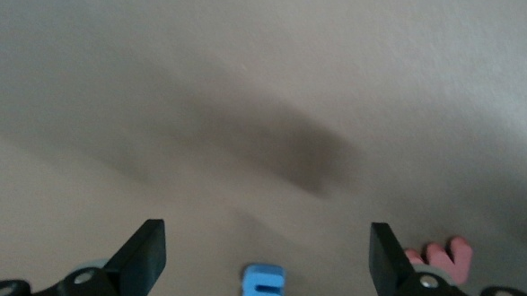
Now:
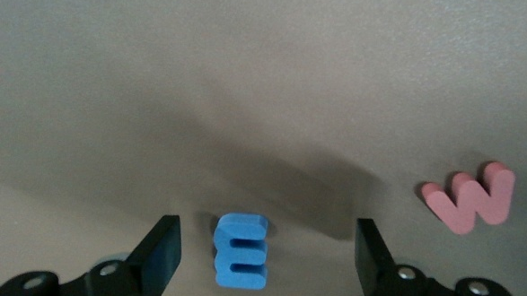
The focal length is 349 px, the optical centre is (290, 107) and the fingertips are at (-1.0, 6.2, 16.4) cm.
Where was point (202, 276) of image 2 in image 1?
out of view
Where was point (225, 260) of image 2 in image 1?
out of view
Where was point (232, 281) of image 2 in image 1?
out of view
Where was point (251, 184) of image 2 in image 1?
[268, 240]
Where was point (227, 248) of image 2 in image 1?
[253, 291]
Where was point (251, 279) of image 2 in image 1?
out of view
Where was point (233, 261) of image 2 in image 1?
out of view
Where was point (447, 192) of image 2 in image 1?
[423, 258]
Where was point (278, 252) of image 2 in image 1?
out of view
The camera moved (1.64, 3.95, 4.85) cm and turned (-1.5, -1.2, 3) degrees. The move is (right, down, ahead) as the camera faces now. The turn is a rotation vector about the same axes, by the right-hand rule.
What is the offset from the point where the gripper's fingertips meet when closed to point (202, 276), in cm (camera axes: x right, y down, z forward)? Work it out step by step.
Match in image 1: out of view, so can't triangulate
Depth by eye ≈ 16.9 cm
Right of the camera = (x − centre x) × depth / focal length = (202 − 290) × 16.9 / 349 = -4.3 cm
Down from the camera = (y − centre y) × depth / focal length = (276 − 107) × 16.9 / 349 = 8.2 cm
Offset = (right, down, depth) − fingertips = (-4.3, 8.2, 16.9) − (-1.0, 6.2, 16.4) = (-3.3, 2.0, 0.5) cm
Would closing now pinch that exact spot? no
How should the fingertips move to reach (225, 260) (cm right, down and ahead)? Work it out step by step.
Match in image 1: out of view, so can't triangulate
Depth by eye ≈ 15.8 cm
Right of the camera = (x − centre x) × depth / focal length = (225 − 290) × 15.8 / 349 = -2.9 cm
Down from the camera = (y − centre y) × depth / focal length = (260 − 107) × 15.8 / 349 = 6.9 cm
Offset = (right, down, depth) − fingertips = (-2.9, 6.9, 15.8) − (-1.0, 6.2, 16.4) = (-1.9, 0.7, -0.6) cm
Would closing now pinch that exact spot? yes
